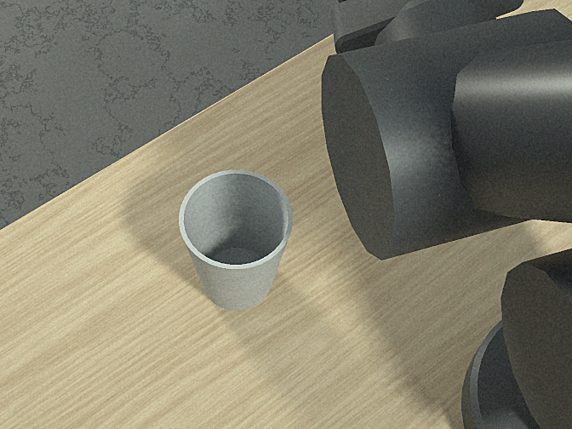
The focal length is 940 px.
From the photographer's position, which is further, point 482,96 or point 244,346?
point 244,346

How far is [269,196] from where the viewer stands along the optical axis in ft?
2.008

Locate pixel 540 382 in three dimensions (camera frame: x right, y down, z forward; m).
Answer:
(0.139, 0.091, 0.504)

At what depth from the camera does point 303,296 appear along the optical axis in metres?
0.661

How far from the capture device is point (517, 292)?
0.505 m

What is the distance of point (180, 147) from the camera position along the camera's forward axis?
28.27 inches

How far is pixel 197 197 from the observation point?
605 mm

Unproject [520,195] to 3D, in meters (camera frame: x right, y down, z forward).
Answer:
(0.105, -0.009, 0.414)

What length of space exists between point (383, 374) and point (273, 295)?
0.095 m

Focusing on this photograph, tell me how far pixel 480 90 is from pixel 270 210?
22.8cm

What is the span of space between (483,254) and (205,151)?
8.78 inches

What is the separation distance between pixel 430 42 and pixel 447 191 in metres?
0.077

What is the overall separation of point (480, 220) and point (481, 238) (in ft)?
0.764

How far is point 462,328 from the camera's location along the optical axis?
25.77 inches

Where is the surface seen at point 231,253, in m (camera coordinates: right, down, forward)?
(-0.039, 0.028, 0.671)

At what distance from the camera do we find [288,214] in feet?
1.943

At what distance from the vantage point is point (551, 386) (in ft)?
1.612

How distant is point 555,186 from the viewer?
0.389 m

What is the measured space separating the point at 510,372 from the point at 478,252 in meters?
0.111
